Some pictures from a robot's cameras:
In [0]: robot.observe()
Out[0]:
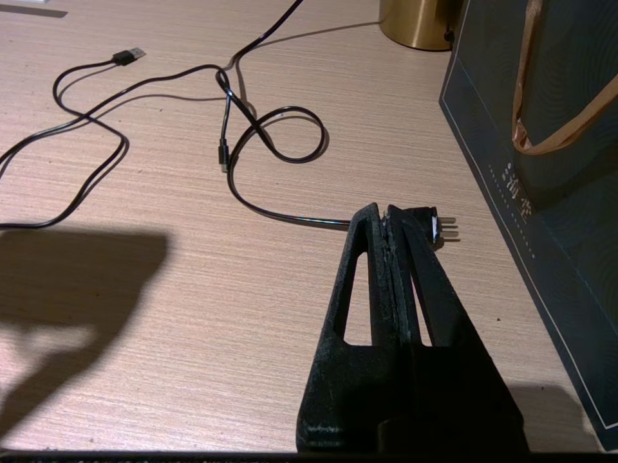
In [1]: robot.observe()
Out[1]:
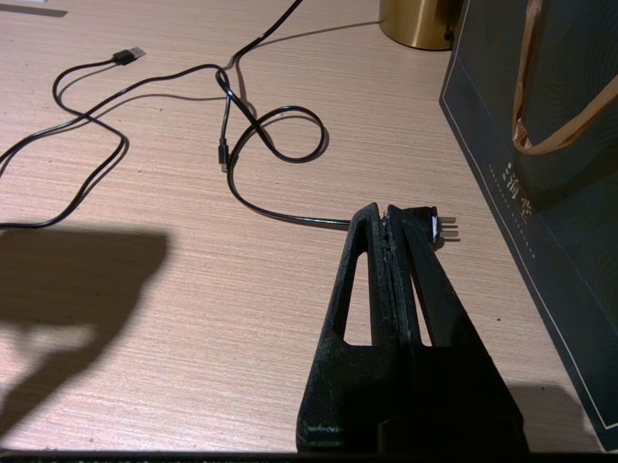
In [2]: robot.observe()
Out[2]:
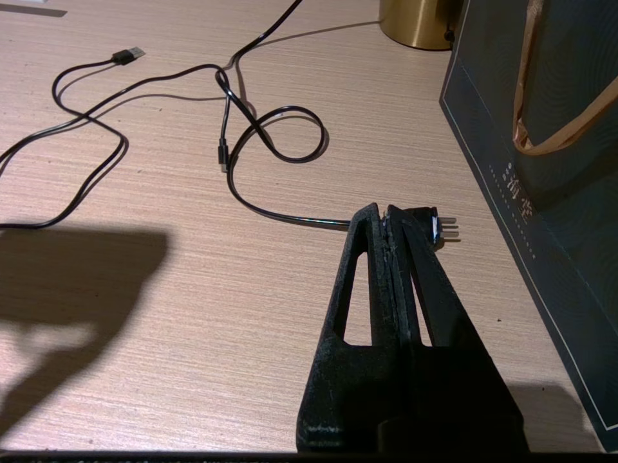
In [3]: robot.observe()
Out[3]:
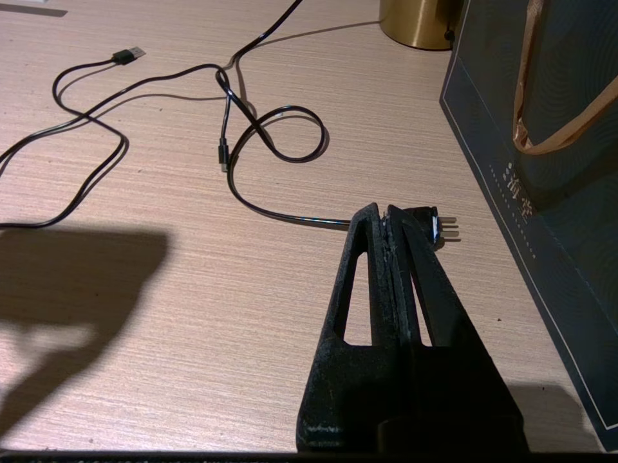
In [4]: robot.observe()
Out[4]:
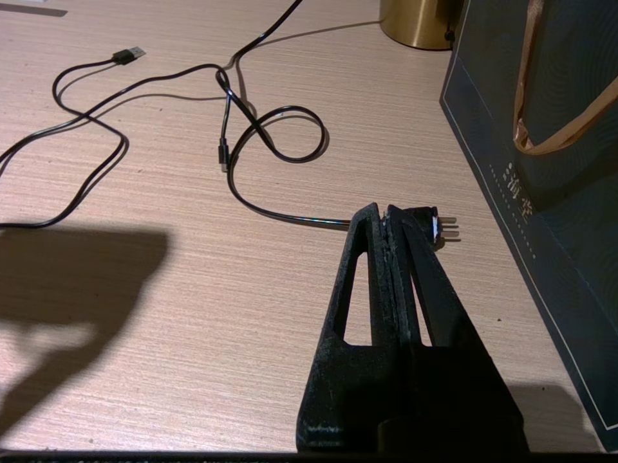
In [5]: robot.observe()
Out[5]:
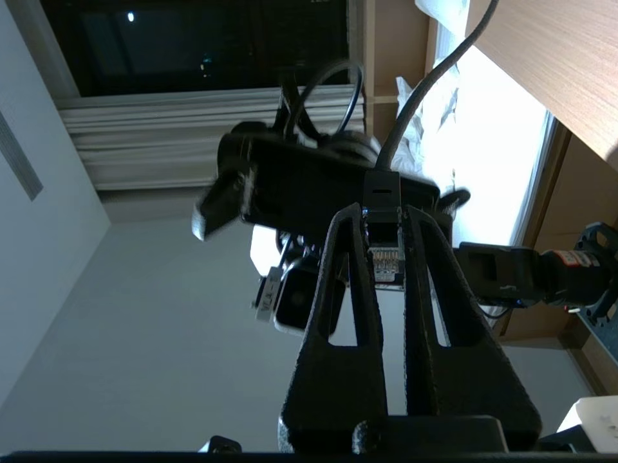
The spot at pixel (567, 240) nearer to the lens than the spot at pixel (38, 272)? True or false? True
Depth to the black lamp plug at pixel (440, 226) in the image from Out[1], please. About 0.300 m
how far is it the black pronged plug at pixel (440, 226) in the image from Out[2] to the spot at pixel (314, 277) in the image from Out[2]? About 0.102 m
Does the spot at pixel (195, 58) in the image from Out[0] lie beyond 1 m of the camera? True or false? False
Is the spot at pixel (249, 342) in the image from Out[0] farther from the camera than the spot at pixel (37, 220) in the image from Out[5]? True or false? False
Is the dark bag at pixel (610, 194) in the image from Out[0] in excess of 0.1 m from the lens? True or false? True
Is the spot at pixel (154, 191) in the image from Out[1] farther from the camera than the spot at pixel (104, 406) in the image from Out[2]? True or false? True
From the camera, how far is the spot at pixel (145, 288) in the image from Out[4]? About 0.297 m
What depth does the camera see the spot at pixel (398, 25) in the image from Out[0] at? About 0.458 m
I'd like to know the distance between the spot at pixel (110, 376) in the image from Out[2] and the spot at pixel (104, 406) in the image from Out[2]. About 0.017 m
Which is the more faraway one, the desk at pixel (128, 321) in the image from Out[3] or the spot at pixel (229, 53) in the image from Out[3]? The spot at pixel (229, 53) in the image from Out[3]
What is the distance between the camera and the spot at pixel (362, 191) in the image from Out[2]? About 0.338 m
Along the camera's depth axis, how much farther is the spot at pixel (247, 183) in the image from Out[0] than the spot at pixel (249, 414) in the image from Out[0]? About 0.106 m
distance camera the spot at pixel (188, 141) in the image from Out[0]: About 0.382 m
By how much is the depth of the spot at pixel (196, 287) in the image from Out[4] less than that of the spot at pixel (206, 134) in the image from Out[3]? 0.090 m
